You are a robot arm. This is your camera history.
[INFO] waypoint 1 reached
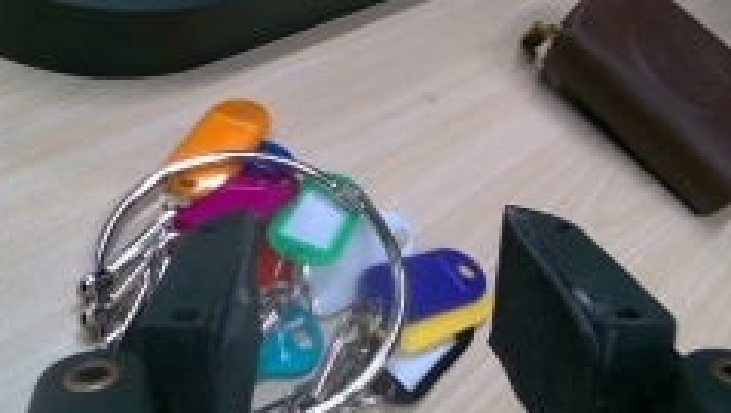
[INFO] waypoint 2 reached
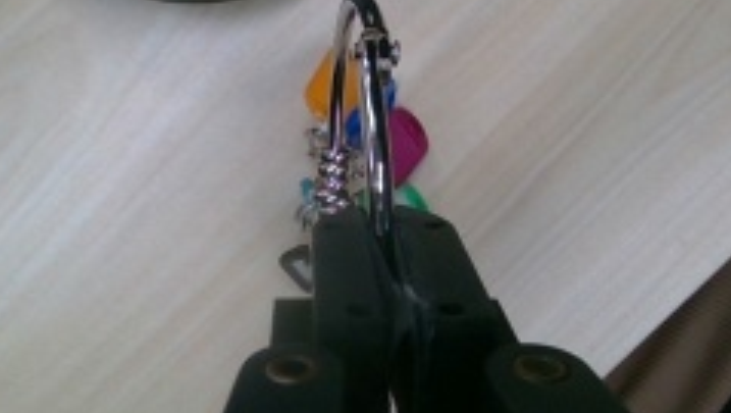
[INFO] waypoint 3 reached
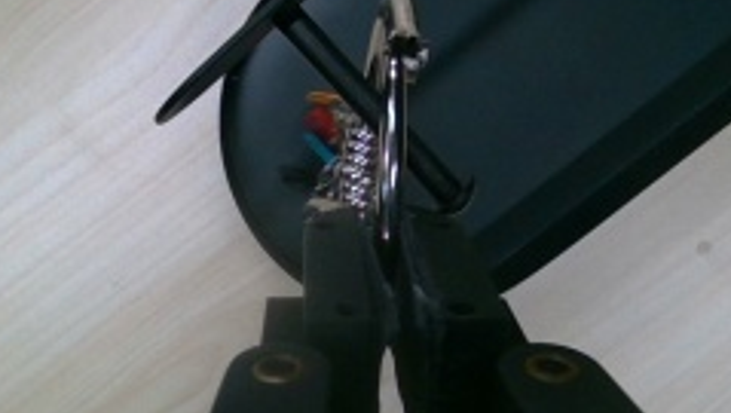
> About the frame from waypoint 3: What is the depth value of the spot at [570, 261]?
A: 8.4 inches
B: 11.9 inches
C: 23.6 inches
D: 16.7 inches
B
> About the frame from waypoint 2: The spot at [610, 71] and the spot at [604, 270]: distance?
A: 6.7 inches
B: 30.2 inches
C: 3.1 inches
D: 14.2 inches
C
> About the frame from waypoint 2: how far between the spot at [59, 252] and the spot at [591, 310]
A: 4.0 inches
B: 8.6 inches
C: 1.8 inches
B
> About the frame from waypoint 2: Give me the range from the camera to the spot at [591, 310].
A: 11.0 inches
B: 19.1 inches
A
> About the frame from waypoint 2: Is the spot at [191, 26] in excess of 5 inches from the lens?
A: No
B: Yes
B
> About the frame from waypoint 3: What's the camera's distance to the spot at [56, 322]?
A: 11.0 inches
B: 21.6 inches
A
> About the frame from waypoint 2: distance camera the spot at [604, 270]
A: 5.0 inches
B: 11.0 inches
B
